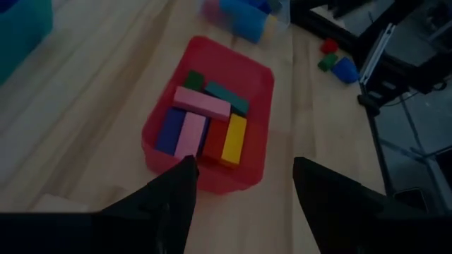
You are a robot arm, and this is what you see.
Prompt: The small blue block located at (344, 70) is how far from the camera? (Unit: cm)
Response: 51.9

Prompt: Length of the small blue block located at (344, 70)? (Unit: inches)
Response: 2.4

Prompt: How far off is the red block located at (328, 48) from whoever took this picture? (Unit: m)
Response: 0.559

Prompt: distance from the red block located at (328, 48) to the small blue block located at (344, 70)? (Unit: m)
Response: 0.078

